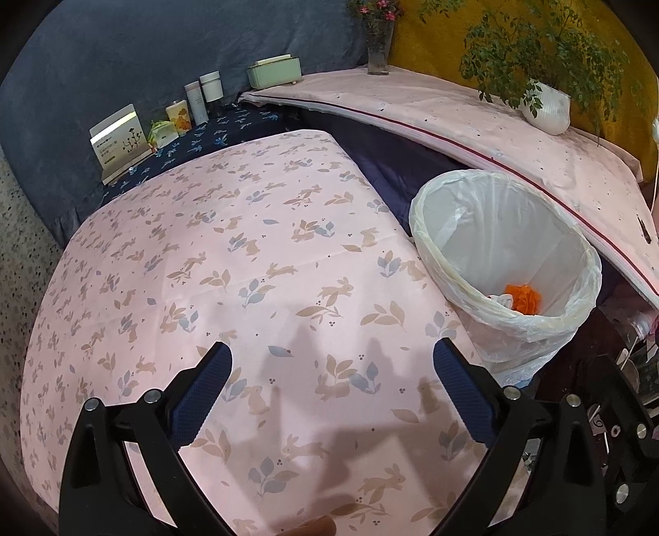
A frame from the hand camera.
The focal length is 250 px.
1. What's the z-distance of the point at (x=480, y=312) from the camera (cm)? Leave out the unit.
17.0
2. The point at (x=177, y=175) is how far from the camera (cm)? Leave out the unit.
41.3
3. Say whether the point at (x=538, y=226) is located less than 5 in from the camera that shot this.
no
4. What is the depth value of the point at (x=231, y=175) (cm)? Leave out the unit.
37.4
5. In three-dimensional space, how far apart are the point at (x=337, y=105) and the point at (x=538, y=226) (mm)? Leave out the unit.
478
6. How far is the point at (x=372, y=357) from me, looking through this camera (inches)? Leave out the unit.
6.8
